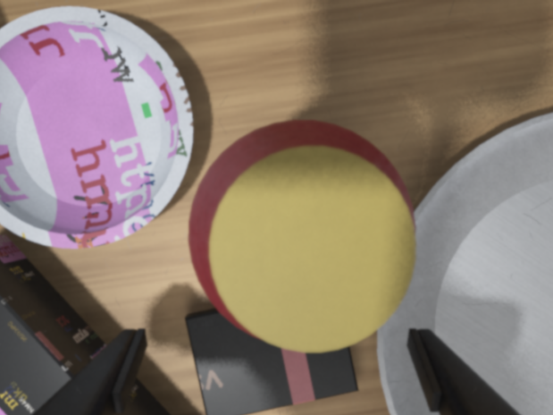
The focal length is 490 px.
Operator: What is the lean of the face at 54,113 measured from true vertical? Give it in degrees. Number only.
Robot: 90
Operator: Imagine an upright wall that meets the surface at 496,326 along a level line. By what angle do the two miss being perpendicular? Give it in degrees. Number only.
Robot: 0
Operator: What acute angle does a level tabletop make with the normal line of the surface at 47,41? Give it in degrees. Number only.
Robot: 33
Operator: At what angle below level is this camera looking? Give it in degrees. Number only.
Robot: 89
